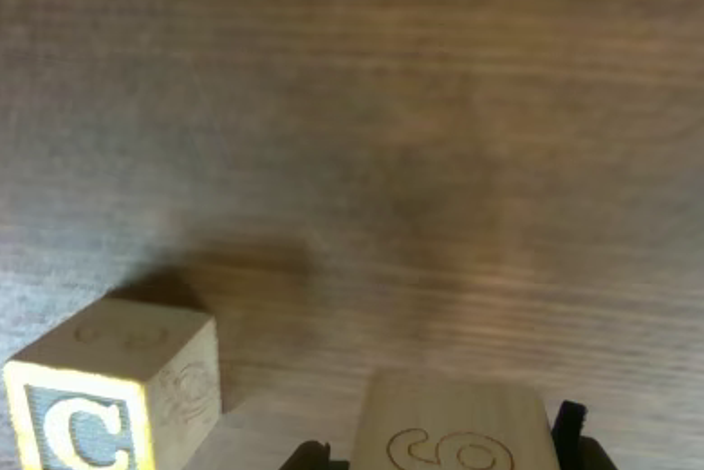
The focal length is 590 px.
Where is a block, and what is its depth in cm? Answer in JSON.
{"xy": [112, 382], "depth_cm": 10.9}
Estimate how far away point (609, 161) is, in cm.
11.2
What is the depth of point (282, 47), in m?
0.112
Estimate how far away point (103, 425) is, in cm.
11.3
